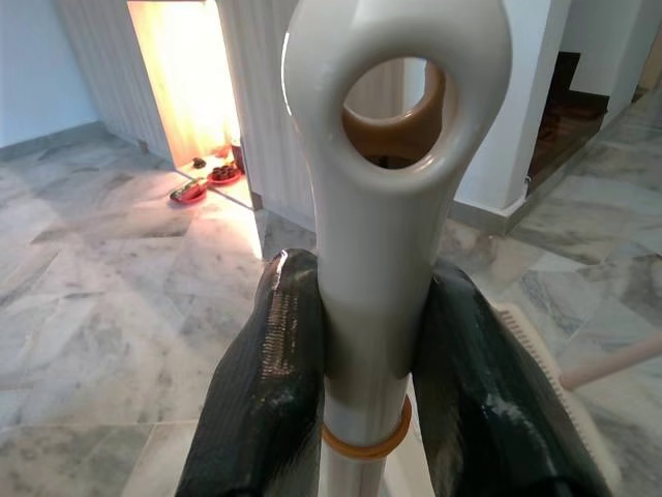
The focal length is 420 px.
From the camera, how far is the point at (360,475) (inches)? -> 4.3 inches
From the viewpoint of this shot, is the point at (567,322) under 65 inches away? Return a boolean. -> True
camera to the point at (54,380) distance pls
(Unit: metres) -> 1.037 metres
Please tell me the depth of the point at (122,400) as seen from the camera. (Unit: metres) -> 0.981 metres
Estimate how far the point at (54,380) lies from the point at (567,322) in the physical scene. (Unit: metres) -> 1.309 metres
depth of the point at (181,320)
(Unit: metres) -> 1.179 metres
